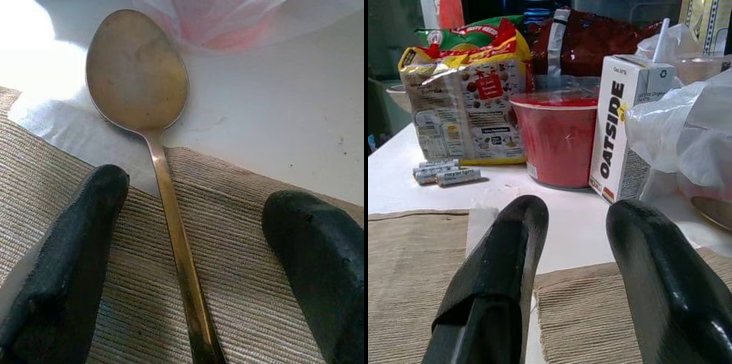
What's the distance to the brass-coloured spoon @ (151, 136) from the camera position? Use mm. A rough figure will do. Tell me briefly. 115 mm from the camera.
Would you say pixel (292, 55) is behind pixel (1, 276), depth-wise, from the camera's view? Yes
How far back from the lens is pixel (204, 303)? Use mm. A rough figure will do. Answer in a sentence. It's about 92 mm away.
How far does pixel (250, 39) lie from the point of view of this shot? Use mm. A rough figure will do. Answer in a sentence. That's 140 mm.
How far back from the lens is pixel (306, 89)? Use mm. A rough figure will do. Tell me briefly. 137 mm, roughly.
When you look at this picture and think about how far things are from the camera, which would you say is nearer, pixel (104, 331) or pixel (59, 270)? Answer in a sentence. Pixel (59, 270) is closer to the camera.
